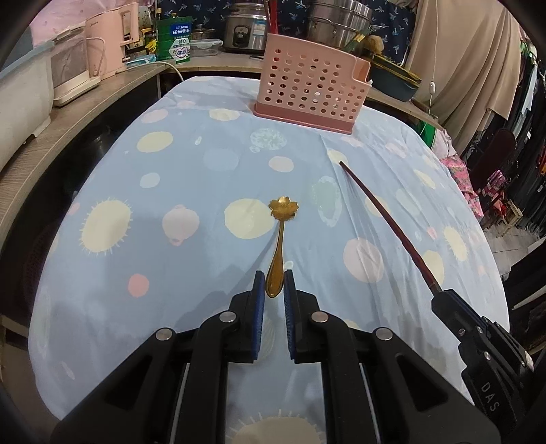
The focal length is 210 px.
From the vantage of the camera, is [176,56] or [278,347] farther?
[176,56]

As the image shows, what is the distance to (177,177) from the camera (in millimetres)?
207

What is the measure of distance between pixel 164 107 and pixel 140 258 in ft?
0.944

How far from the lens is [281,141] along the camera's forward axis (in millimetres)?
278

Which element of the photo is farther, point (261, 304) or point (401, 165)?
point (401, 165)

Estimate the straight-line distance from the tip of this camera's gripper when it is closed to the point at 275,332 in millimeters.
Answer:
46

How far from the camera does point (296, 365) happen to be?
0.124 metres

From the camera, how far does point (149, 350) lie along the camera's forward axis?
0.180ft

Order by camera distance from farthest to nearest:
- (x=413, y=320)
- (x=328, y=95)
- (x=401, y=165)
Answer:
(x=401, y=165)
(x=328, y=95)
(x=413, y=320)

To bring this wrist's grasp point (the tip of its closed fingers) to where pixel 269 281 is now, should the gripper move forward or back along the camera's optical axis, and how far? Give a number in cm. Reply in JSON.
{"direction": "forward", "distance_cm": 2.4}

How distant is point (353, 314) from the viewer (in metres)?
0.153

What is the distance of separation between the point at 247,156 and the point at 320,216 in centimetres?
11.4

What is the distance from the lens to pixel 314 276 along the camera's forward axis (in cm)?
16.9

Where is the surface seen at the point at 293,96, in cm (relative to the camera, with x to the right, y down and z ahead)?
(3.2, -20.1, 29.6)

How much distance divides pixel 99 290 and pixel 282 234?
171 mm

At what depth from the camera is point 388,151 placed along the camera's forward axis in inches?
13.23

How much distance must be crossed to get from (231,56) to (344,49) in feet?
1.482

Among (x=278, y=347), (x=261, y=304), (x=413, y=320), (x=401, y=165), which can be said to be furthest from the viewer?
(x=401, y=165)

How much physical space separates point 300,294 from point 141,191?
188 millimetres

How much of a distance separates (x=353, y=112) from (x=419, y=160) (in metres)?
0.185

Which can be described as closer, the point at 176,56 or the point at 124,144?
the point at 124,144

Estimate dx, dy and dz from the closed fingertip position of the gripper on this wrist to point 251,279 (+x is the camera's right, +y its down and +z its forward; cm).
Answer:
(-1.7, 1.0, 2.8)

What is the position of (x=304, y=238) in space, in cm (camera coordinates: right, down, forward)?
(2.8, 1.5, 19.0)

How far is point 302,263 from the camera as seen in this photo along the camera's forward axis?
174 mm

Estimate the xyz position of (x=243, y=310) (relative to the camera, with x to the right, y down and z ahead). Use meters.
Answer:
(-0.014, 0.040, 0.088)

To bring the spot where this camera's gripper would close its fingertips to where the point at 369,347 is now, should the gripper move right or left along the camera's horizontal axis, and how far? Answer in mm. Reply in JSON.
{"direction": "right", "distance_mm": 37}

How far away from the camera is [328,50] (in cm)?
22.5
